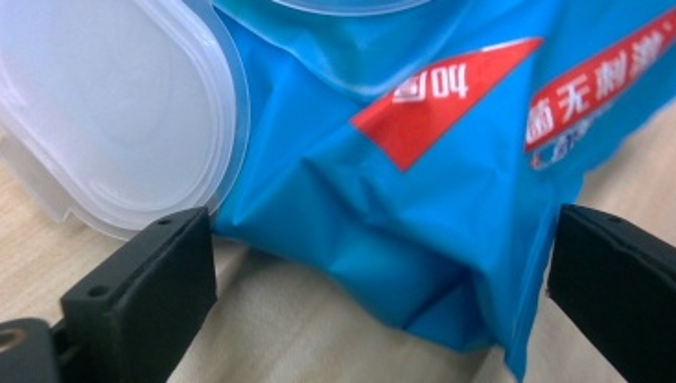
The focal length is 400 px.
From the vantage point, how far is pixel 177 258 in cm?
7.4

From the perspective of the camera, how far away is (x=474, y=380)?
0.11 m

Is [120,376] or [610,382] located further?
[610,382]

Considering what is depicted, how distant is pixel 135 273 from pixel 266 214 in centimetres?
2.6

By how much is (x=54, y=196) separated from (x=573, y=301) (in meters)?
0.14

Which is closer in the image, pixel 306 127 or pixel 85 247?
pixel 306 127

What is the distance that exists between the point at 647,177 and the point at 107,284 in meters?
0.16

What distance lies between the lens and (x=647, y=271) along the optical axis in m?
0.07

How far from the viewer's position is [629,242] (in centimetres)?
7.1

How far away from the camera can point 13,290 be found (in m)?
0.11

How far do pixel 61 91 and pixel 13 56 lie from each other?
1.5 centimetres

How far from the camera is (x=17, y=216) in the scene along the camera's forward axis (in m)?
0.12

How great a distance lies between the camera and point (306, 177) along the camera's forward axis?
7.8cm

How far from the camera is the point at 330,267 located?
0.08 metres

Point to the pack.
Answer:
(431, 255)

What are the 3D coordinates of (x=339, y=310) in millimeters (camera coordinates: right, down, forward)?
(1, 33, 111)

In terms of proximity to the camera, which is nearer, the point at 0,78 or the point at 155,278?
the point at 155,278

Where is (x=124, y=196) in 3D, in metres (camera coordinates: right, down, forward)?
(-0.054, 0.001, 0.101)
